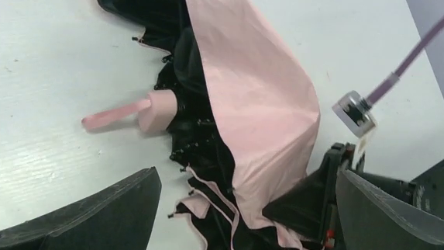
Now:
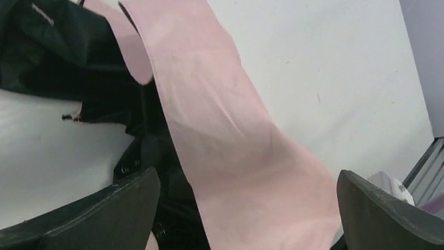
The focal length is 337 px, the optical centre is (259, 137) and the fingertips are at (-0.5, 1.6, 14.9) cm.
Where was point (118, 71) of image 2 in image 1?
out of view
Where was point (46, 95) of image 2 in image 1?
[125, 16]
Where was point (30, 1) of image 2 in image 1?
out of view
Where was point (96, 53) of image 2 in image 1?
out of view
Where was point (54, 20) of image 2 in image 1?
out of view
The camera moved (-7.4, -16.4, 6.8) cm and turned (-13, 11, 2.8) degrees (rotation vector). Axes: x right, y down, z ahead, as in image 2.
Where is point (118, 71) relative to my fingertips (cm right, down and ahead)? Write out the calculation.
Same point in image 1: out of view, so can't triangulate
Depth ≈ 20.7 cm
Right of the camera = (x − centre x) × depth / focal length = (118 − 259) × 20.7 / 337 = -8.7 cm
Down from the camera = (y − centre y) × depth / focal length = (71 − 137) × 20.7 / 337 = -4.1 cm
From the fingertips = (right, down, depth) − fingertips = (-8.7, -4.1, 20.7) − (-0.5, 1.6, 14.9) = (-8.2, -5.7, 5.8) cm
Between the fingers? no
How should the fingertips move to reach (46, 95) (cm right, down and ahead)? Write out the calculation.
Same point in image 1: (125, 16)
Lens distortion: small
Without the rotation = (125, 16) rotated by (13, -11, -2.8) degrees = (9, -90)
Disparity in y = -90 − 95 = -185 px
Pixels from centre = -90 − 137 = -227 px
Depth = (focal length × move down − pixels from centre × move ahead) / disparity = (337 × (-16.4) − (-227) × 6.8) / (-185) = (-5526.8 − (-1543.6)) / (-185) = -3983.2 / (-185) = 21.5 cm
Right of the camera = (x − centre x) × depth / focal length = (46 − 259) × 21.5 / 337 = -13.6 cm
Down from the camera = (y − centre y) × depth / focal length = (95 − 137) × 21.5 / 337 = -2.7 cm
From the fingertips = (right, down, depth) − fingertips = (-13.6, -2.7, 21.5) − (-0.5, 1.6, 14.9) = (-13.1, -4.3, 6.6) cm
Between the fingers? no
